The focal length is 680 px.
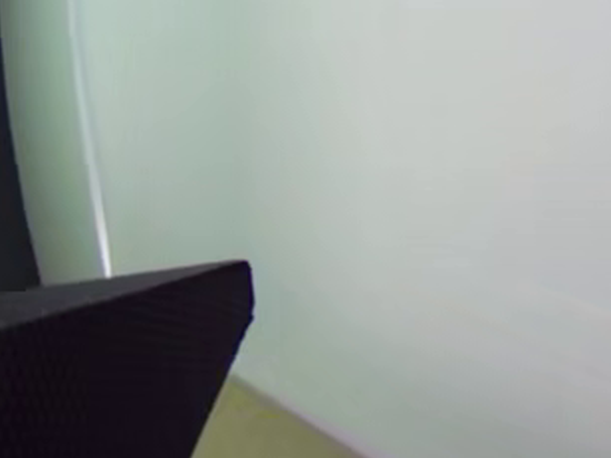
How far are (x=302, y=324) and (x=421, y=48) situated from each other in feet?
1.121

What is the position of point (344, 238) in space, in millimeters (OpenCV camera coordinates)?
(35, 9, 627)

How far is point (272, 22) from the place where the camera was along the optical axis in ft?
2.047

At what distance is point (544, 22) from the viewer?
0.405 m

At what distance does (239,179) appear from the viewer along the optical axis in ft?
2.431

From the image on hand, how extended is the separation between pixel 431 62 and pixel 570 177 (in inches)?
5.44

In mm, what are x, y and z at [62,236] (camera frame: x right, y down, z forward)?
(-516, 32, 1383)

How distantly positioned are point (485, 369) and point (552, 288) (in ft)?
0.356

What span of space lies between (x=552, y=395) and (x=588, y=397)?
32mm

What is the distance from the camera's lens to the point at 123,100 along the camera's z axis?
941 mm

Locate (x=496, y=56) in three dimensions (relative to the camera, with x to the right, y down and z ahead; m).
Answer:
(0.129, -0.117, 0.441)

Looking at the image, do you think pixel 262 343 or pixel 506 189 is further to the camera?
pixel 262 343

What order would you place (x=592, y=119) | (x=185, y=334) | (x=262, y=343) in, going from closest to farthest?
(x=185, y=334) → (x=592, y=119) → (x=262, y=343)

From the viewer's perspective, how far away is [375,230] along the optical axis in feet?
1.931

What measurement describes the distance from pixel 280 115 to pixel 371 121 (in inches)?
4.97

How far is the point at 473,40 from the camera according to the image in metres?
0.453

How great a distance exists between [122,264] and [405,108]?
720 millimetres

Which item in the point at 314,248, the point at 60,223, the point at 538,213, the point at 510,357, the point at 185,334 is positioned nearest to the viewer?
the point at 185,334

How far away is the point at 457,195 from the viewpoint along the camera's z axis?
0.506 metres

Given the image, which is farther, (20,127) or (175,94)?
(20,127)

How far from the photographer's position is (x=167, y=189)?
89.0cm

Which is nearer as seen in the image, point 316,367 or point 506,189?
point 506,189

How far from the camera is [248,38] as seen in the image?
25.99 inches
